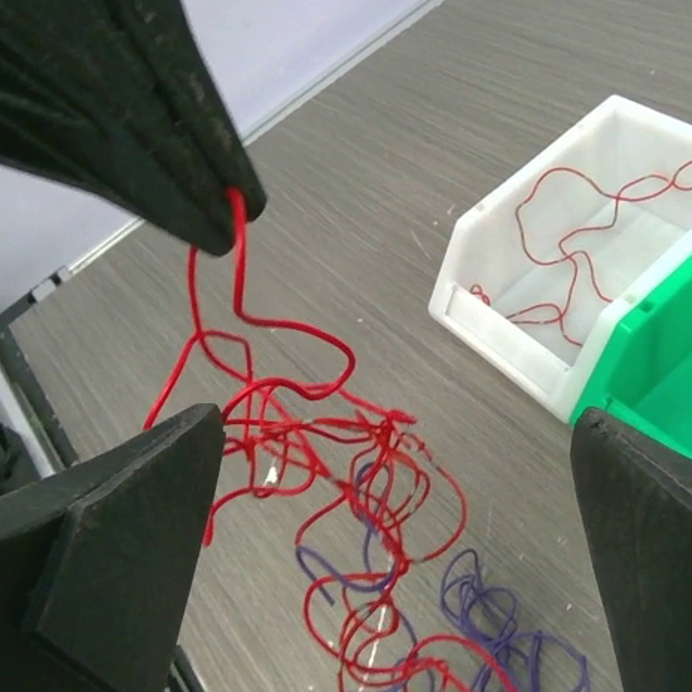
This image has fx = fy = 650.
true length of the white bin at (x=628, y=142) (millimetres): 185
